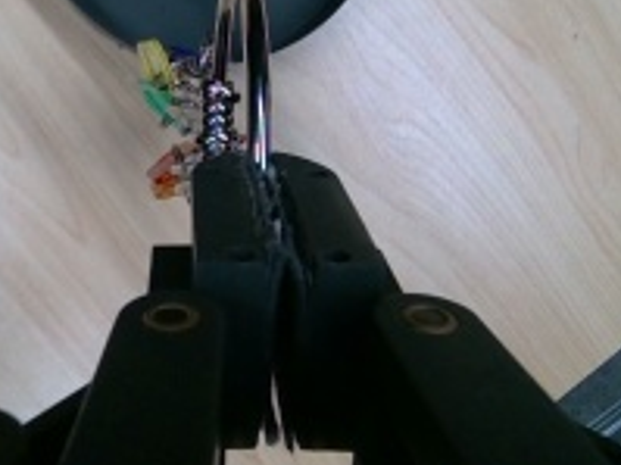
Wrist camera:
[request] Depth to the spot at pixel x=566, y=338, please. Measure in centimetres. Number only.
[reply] 39.4
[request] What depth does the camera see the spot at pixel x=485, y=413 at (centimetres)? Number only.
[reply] 6.2
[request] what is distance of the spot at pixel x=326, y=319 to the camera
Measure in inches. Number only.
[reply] 3.3
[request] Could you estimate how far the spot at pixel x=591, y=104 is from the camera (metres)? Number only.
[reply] 0.370
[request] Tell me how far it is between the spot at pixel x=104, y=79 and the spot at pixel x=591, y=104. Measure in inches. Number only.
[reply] 9.7
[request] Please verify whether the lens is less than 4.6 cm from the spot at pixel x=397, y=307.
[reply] no
